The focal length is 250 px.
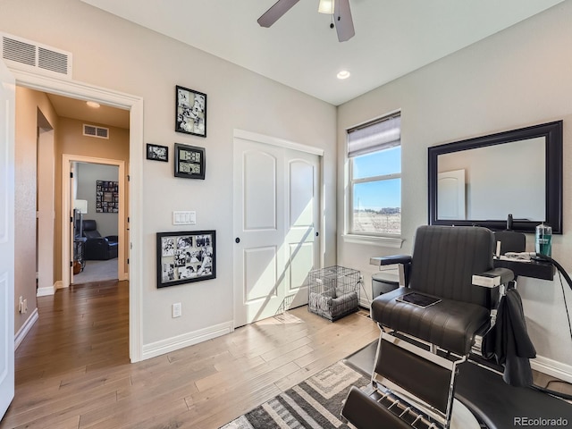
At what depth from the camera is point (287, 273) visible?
3131 millimetres

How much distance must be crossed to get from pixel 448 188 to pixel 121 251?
16.7ft

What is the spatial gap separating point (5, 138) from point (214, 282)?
179 centimetres

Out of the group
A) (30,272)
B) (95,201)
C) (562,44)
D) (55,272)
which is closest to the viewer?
(562,44)

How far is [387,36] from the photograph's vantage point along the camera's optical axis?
86.7 inches

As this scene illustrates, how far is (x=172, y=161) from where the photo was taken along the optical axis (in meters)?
2.23

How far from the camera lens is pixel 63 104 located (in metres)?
3.48

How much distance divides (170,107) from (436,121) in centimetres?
259

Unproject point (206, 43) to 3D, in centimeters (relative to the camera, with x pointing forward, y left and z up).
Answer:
(231, 73, 157)

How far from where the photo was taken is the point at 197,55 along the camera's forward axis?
2.38 meters

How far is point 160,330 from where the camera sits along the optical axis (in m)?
2.18

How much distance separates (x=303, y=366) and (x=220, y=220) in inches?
58.7

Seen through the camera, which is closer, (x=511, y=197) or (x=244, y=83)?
(x=511, y=197)

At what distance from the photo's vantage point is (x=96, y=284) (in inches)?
166

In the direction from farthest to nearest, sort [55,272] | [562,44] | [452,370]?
1. [55,272]
2. [562,44]
3. [452,370]

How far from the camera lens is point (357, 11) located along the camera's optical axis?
192 centimetres

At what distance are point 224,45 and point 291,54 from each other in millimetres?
636

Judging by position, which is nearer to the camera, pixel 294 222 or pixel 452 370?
pixel 452 370

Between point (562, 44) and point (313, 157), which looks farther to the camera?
point (313, 157)

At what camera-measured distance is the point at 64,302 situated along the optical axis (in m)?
3.36

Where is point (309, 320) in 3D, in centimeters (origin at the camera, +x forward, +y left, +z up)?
(285, -27, -120)

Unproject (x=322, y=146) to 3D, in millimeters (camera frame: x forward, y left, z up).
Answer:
(3432, -494, 932)

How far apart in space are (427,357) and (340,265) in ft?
7.07
